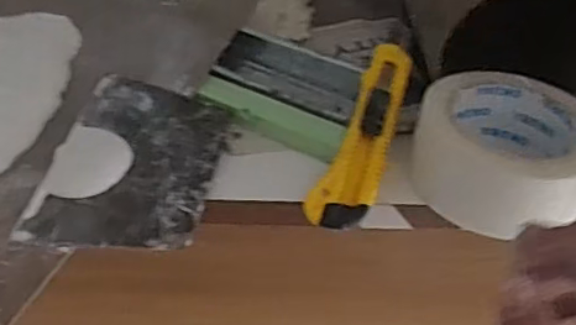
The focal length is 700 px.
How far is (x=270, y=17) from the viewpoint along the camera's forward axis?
570mm

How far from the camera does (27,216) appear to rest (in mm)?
387

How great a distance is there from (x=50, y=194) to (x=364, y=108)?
19.9 cm

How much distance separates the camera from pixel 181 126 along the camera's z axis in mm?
447

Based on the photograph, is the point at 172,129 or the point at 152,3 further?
the point at 152,3

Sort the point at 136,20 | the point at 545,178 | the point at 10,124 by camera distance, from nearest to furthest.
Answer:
the point at 545,178 < the point at 10,124 < the point at 136,20

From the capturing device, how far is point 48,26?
0.498 m

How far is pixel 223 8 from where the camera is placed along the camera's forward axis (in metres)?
0.521

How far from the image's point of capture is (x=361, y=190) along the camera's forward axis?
42.0cm

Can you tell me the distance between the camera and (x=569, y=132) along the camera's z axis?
1.442ft

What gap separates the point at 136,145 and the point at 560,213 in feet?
0.840

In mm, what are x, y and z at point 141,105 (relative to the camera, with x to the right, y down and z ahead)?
(-96, -37, 458)

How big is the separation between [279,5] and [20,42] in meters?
0.209

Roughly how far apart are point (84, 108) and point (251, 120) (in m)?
0.109

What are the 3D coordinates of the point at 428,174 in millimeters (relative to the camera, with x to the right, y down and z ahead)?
(85, 8, 427)

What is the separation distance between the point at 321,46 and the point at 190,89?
0.439 ft

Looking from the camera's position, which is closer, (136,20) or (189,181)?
(189,181)

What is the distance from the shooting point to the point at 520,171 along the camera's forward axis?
0.400 meters

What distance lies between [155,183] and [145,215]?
0.024 metres

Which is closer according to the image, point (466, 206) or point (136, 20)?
point (466, 206)

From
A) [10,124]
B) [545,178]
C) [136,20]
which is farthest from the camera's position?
[136,20]

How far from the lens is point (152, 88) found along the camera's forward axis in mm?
469

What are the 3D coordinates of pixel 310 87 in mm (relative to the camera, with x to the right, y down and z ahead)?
(16, -53, 501)
